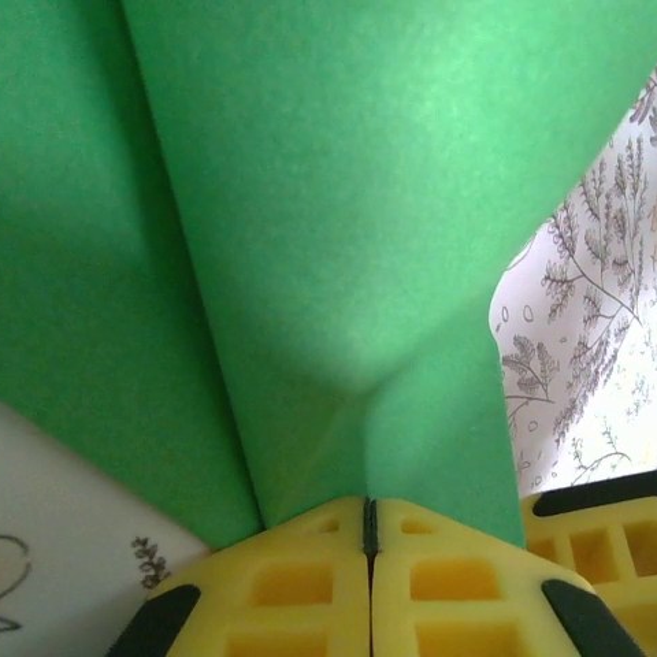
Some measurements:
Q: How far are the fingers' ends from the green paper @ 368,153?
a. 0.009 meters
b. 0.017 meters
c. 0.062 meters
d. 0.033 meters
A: c
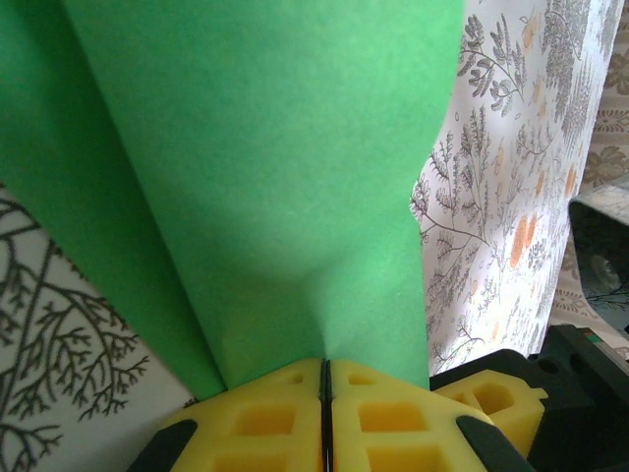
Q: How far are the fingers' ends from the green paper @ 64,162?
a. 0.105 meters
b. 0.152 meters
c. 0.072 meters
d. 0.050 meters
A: c
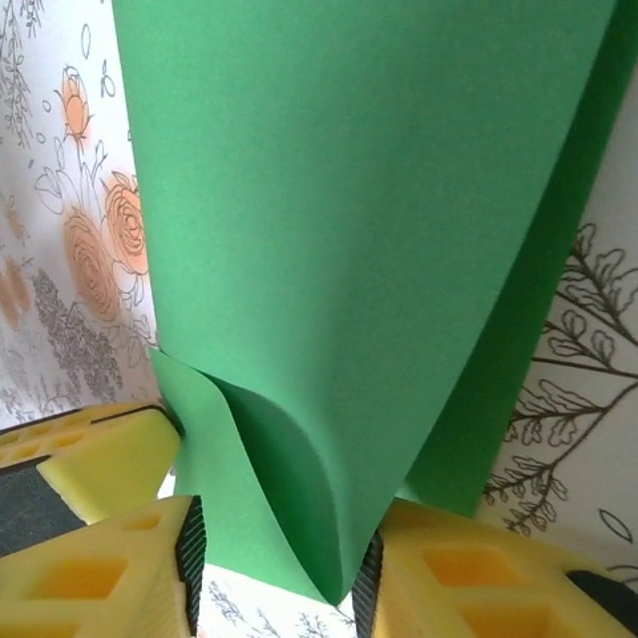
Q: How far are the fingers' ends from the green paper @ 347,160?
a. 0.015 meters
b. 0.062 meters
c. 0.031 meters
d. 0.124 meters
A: b
